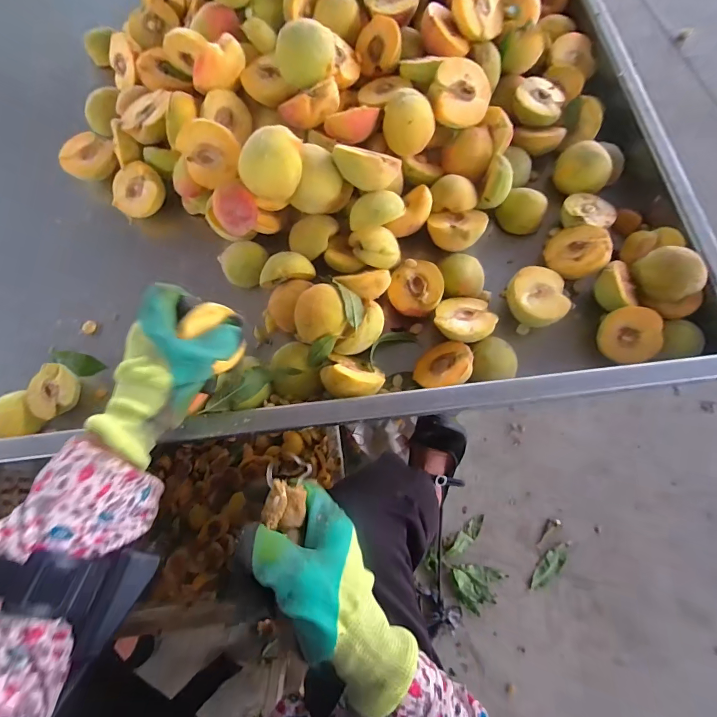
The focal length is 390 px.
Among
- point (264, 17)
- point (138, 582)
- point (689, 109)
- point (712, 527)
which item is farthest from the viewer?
point (689, 109)

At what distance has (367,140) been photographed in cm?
47.2

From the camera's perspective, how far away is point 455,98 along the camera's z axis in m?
0.435

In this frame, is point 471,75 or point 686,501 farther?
point 686,501

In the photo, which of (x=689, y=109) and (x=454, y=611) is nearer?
(x=454, y=611)

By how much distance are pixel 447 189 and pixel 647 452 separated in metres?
0.717

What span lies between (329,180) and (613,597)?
2.800 feet

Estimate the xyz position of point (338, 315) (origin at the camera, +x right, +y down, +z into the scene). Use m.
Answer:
(-0.019, -0.042, 0.374)

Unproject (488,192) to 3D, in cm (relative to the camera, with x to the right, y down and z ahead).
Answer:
(15.1, -19.2, 44.9)

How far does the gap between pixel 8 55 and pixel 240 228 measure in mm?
640

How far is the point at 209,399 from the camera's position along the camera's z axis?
0.383m

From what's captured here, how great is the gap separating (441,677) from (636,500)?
2.284ft

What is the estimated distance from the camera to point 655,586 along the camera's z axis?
71.8cm

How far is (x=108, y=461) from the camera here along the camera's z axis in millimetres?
271

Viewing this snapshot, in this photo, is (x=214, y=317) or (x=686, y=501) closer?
(x=214, y=317)

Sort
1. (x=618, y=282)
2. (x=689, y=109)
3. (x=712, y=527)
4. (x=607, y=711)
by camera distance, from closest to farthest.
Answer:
(x=618, y=282) < (x=607, y=711) < (x=712, y=527) < (x=689, y=109)

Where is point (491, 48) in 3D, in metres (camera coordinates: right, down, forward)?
(0.163, -0.378, 0.472)

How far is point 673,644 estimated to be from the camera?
2.294 feet

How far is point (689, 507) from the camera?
2.572 feet

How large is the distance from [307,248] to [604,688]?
0.877 metres

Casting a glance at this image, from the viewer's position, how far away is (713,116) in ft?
3.766

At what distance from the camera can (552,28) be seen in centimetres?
53.8

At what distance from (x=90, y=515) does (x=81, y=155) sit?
0.468 m
